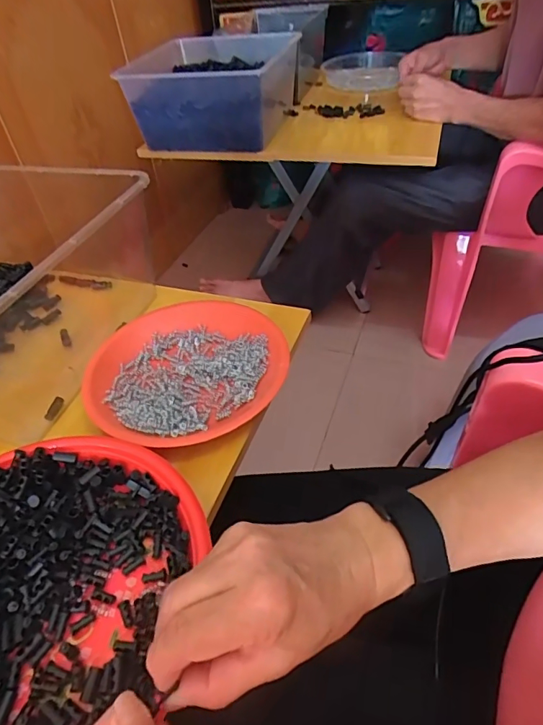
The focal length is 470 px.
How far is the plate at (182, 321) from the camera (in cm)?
46.3
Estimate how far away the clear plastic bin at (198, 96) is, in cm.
96.3
